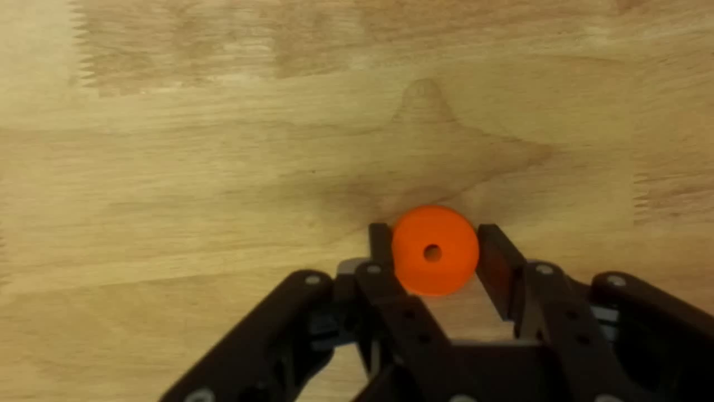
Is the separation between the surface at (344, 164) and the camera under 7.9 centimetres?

No.

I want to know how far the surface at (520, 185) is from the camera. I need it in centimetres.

Around 17.0 centimetres.

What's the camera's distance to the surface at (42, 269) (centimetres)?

Around 17.4 centimetres.

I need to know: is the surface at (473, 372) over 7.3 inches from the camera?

No.

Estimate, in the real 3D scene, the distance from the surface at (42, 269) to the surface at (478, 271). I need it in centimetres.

Around 18.3 centimetres.

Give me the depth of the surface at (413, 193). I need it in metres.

Around 0.170 metres.

